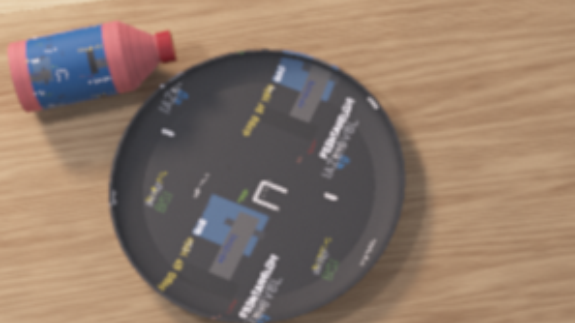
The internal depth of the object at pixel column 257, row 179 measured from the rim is 1.7 centimeters.
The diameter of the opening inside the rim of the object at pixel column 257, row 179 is 25.6 centimeters.
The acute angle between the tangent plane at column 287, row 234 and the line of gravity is 90°.
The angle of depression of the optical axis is 66°.
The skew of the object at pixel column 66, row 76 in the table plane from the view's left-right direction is 11°.
